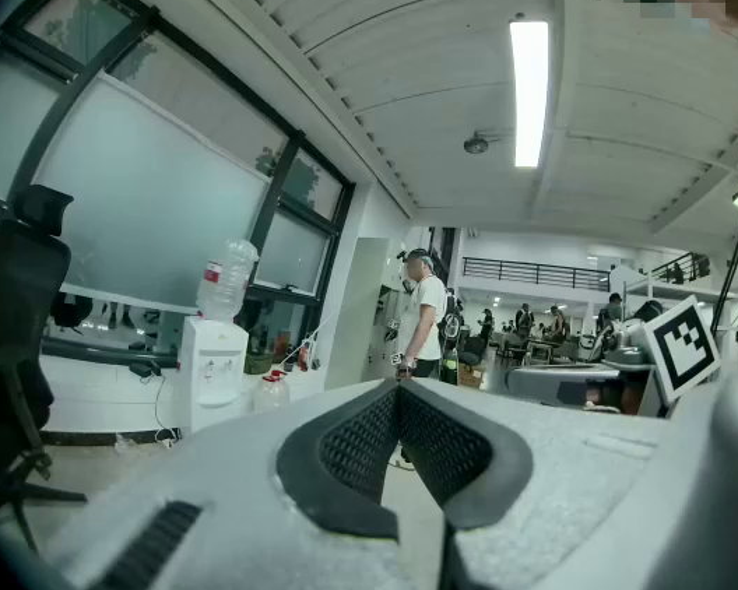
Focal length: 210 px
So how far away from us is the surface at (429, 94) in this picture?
I'd say 123 cm.

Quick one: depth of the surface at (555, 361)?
Its depth is about 291 cm.

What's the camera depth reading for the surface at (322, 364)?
220 cm, roughly.

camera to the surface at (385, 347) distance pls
Approximately 230 cm.

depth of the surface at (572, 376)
The camera is 12 cm from the surface at (572, 376).

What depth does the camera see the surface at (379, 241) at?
214 cm.

